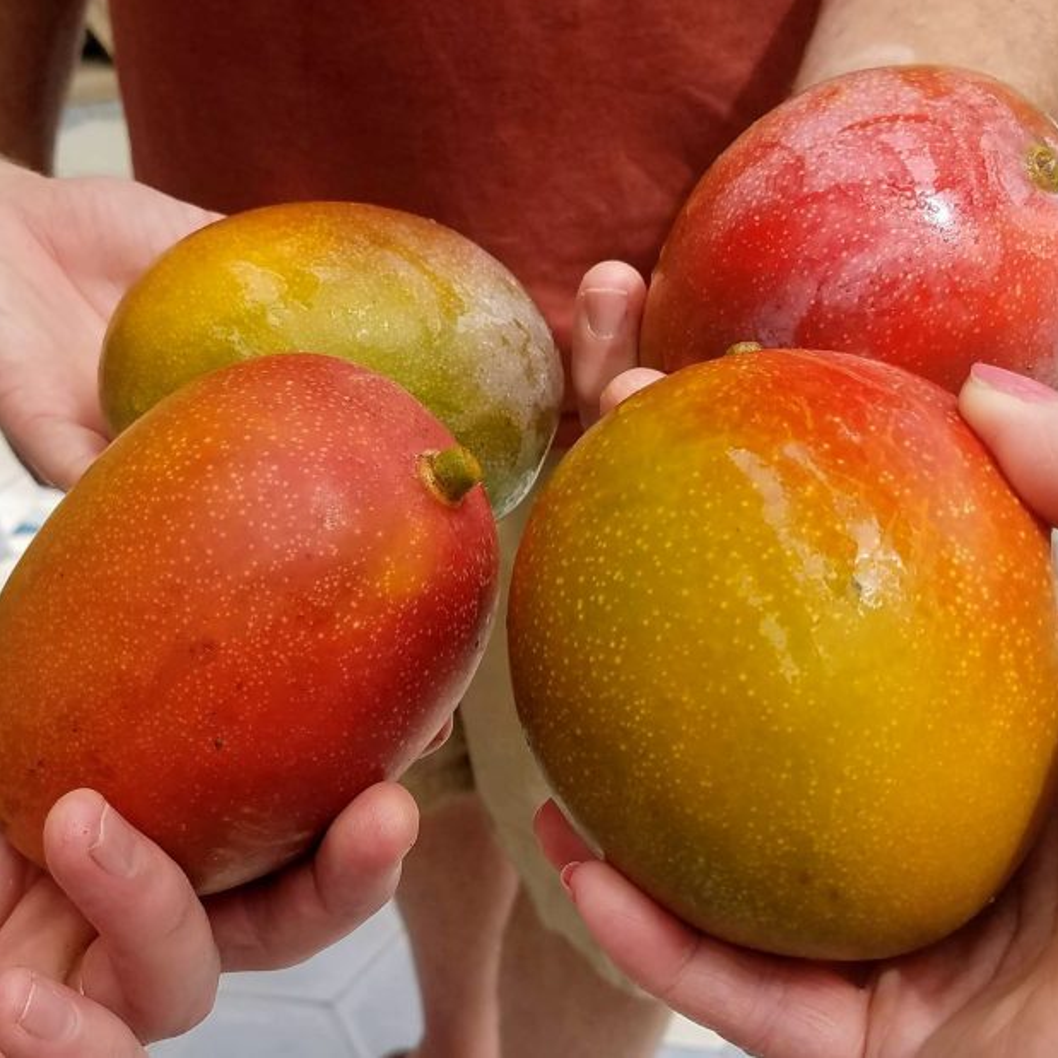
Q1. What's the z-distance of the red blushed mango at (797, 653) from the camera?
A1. Maybe 34 centimeters.

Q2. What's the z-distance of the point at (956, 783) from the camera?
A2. Maybe 34 centimeters.

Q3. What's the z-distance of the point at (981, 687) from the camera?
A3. Maybe 34 centimeters.

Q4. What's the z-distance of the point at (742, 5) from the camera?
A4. Maybe 49 centimeters.

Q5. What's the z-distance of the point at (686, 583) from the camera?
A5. Maybe 35 centimeters.

